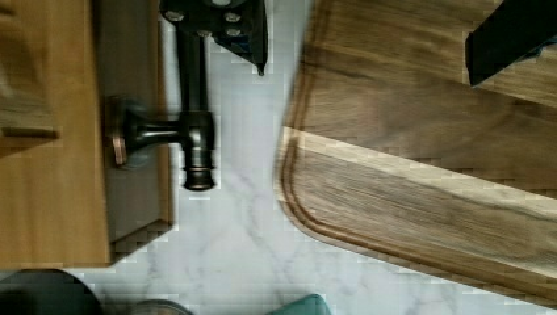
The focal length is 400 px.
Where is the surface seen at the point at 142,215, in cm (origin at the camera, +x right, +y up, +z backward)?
(-10.8, -4.8, -31.0)

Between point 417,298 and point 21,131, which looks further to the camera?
point 417,298

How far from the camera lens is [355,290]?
14.40 inches

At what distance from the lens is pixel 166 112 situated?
0.364 m

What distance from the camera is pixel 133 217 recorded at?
293 mm

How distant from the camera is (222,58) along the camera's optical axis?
0.363 meters

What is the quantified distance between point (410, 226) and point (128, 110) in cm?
24.3

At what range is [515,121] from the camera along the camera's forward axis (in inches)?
13.38

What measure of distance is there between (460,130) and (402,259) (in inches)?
4.71

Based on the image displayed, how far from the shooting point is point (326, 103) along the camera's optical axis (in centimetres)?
34.5

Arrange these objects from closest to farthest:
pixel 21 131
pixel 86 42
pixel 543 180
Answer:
1. pixel 21 131
2. pixel 86 42
3. pixel 543 180

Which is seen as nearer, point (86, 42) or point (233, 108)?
point (86, 42)

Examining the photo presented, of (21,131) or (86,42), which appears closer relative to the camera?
(21,131)

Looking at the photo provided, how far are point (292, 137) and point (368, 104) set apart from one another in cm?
7.0

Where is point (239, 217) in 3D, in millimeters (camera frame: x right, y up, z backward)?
(-41, -58, -367)

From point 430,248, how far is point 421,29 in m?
0.186

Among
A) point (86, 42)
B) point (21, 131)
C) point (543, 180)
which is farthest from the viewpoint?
point (543, 180)

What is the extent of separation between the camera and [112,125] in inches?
10.39

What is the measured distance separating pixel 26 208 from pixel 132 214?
0.066m

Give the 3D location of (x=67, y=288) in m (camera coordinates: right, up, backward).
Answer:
(-0.193, -0.120, -0.362)

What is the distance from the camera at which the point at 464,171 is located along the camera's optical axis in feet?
1.122

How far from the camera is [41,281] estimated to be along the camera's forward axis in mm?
351

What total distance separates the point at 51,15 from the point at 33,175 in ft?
0.316
